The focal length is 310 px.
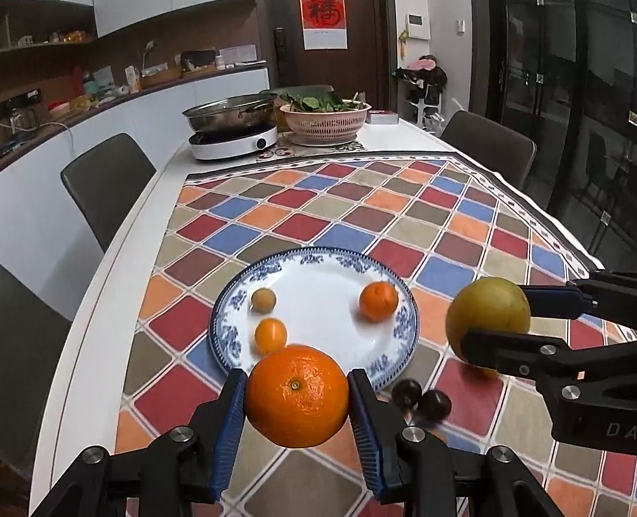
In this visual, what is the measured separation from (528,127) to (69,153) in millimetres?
2355

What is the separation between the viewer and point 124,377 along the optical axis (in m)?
0.264

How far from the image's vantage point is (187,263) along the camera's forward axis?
0.417 meters

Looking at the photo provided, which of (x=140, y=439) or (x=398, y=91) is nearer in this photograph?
(x=140, y=439)

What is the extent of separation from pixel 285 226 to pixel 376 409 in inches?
16.30

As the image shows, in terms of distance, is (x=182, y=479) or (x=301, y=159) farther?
(x=301, y=159)

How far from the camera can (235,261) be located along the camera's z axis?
0.415 metres

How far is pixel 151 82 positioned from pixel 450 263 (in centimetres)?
208.2

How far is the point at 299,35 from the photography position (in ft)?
6.172

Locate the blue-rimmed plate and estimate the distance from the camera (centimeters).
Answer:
[393,342], 28.6 centimeters

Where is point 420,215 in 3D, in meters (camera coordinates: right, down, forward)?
(0.174, -0.076, 0.501)

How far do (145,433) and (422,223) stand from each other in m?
0.472

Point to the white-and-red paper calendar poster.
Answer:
[324, 11]

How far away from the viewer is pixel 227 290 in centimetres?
34.5

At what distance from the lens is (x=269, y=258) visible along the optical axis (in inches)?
15.39

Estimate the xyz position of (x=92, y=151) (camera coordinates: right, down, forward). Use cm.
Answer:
(-64.7, -34.2, 68.6)

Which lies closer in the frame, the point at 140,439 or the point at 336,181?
the point at 140,439

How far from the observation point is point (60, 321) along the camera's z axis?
56.9 cm

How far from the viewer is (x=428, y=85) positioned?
1828 millimetres
